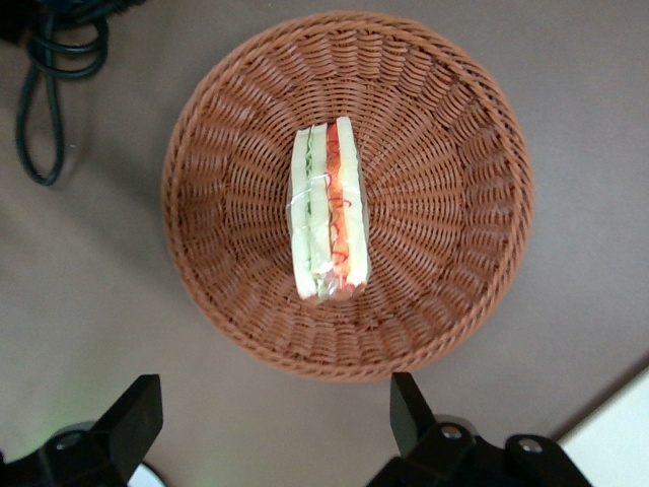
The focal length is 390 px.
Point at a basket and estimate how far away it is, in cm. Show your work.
Position in the image: (446, 184)
Edge pixels: (168, 241), (526, 151)
Size in pixels = sqrt((526 - 168)**2 + (241 - 151)**2) = 369 px
Real size ~ 29.0 cm
Distance from the camera = focal length * real size / size in pixels = 390 * 29.0 / 369 = 30.7 cm
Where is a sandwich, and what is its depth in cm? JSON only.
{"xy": [329, 208], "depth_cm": 27.3}
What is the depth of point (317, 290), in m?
0.253
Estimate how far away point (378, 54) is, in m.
0.305
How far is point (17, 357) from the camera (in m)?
0.423
